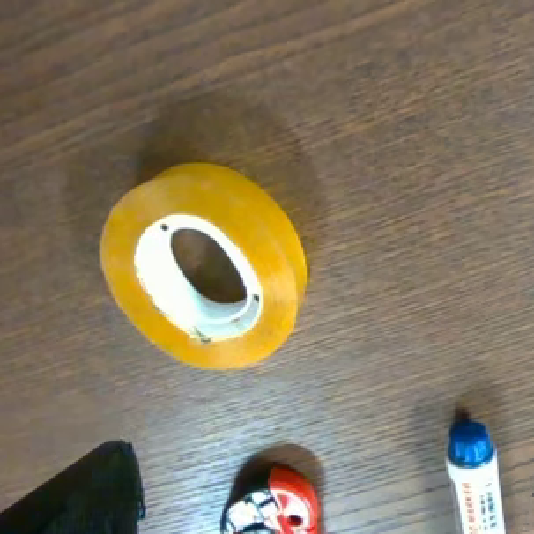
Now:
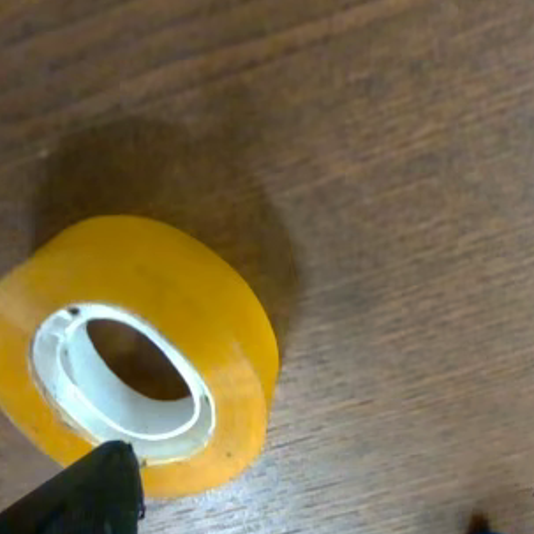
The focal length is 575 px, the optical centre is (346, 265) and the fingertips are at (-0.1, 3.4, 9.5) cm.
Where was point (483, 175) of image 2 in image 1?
[450, 131]
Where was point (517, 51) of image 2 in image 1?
[470, 44]
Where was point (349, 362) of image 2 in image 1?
[358, 276]
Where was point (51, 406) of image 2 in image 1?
[146, 293]
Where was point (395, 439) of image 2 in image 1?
[394, 341]
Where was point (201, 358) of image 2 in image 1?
[254, 257]
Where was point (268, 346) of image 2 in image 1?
[300, 262]
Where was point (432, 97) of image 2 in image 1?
[413, 77]
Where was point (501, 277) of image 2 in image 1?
[467, 208]
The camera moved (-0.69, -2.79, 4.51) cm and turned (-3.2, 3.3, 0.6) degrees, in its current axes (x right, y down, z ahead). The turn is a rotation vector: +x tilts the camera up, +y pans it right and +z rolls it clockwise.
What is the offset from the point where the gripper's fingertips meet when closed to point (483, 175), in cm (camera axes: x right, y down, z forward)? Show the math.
In image 1: (450, 131)
Lens distortion: small
With the camera's turn undone = (450, 131) rotated by (3.2, -3.3, -0.6) degrees = (416, 97)
Parallax in y = 97 - 175 = -78 px
Pixels from centre = 97 - 265 = -168 px
Depth = (focal length · move down - pixels from centre · move ahead) / parallax = (575 · (-2.79) - (-168) · 4.51) / (-78) = (-1604.25 - (-757.68)) / (-78) = -846.57 / (-78) = 10.9 cm
Right of the camera = (x - centre x) · depth / focal length = (483 - 346) · 10.9 / 575 = 2.6 cm
Down from the camera = (y - centre y) · depth / focal length = (175 - 265) · 10.9 / 575 = -1.7 cm
From the fingertips = (right, down, depth) - fingertips = (2.6, -1.7, 10.9) - (-0.1, 3.4, 9.5) = (2.7, -5.1, 1.4) cm
Between the fingers? no
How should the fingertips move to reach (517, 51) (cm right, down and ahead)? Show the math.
In image 1: (470, 44)
Lens distortion: small
With the camera's turn undone = (470, 44) rotated by (3.2, -3.3, -0.6) degrees = (436, 8)
Parallax in x = 436 - 517 = -81 px
Pixels from centre = 436 - 346 = 90 px
Depth = (focal length · move right - pixels from centre · move ahead) / parallax = (575 · (-0.69) - 90 · 4.51) / (-81) = (-396.75 - 405.9) / (-81) = -802.65 / (-81) = 9.9 cm
Right of the camera = (x - centre x) · depth / focal length = (517 - 346) · 9.9 / 575 = 2.9 cm
Down from the camera = (y - centre y) · depth / focal length = (51 - 265) · 9.9 / 575 = -3.7 cm
From the fingertips = (right, down, depth) - fingertips = (2.9, -3.7, 9.9) - (-0.1, 3.4, 9.5) = (3.0, -7.1, 0.4) cm
Between the fingers? no
